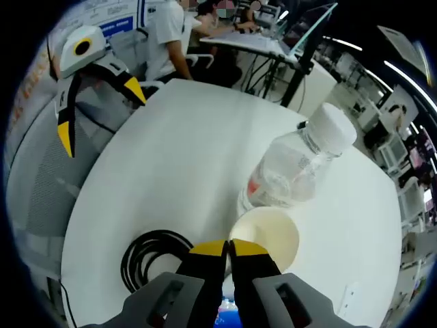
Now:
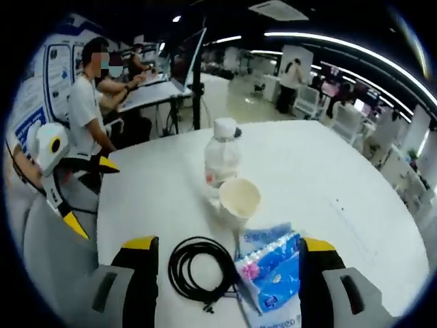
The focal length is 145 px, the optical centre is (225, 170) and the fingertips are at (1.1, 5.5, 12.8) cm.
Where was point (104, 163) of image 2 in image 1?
[130, 86]
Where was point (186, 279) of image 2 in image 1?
[140, 269]
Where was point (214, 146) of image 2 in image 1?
[295, 146]
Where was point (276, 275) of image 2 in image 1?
out of view
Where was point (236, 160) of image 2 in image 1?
[307, 194]
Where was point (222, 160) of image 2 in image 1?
[290, 175]
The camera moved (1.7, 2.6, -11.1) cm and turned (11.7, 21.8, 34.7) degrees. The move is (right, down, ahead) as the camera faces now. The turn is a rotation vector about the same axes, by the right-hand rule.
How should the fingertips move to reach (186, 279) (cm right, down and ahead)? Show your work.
Match in image 1: (140, 269)
Lens distortion: too large to triangulate
Depth: about 18.2 cm
Right of the camera: about -6.5 cm
Down from the camera: about 18.0 cm
From the fingertips = (right, down, depth) - fingertips = (-6.5, 18.0, 18.2) - (1.1, 5.5, 12.8) = (-7.6, 12.5, 5.4) cm
Between the fingers? no
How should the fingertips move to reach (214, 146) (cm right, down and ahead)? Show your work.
Match in image 1: (295, 146)
Lens distortion: too large to triangulate
Depth: about 21.4 cm
Right of the camera = (x - centre x) * depth / focal length = (214 - 225) * 21.4 / 145 = -1.6 cm
Down from the camera = (y - centre y) * depth / focal length = (146 - 170) * 21.4 / 145 = -3.5 cm
From the fingertips = (right, down, depth) - fingertips = (-1.6, -3.5, 21.4) - (1.1, 5.5, 12.8) = (-2.7, -9.0, 8.6) cm
Between the fingers? no
